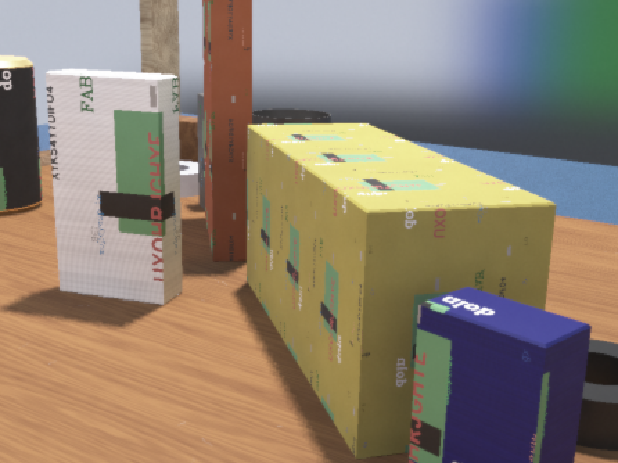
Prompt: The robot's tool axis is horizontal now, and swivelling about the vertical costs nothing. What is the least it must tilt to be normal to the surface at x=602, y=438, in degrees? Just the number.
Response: 0

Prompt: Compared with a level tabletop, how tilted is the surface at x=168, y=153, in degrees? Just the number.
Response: 90

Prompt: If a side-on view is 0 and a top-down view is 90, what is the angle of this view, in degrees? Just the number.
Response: 15

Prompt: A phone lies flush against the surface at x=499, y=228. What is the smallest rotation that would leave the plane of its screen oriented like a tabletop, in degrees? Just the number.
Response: 90

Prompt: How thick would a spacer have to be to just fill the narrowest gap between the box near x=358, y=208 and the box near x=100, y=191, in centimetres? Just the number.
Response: 3.8

